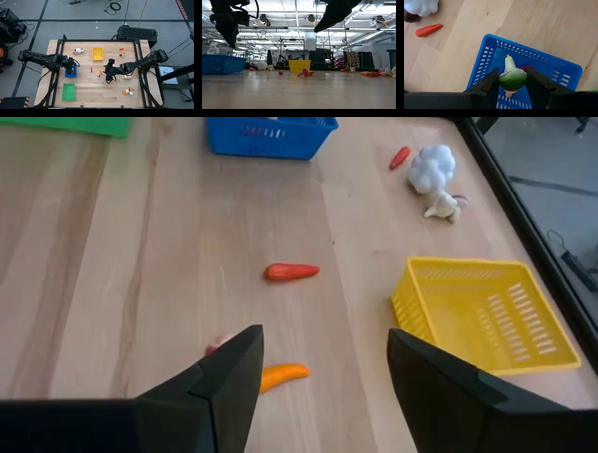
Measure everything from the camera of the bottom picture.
pixel x=579, y=141 depth value - 285 centimetres.
3D distance between the red pepper seen at x=291, y=272 and the yellow tray seen at x=481, y=314 - 22 centimetres.
distance camera to the yellow tray seen at x=481, y=314 - 34 centimetres.
pixel x=175, y=263 range from camera - 27 centimetres.
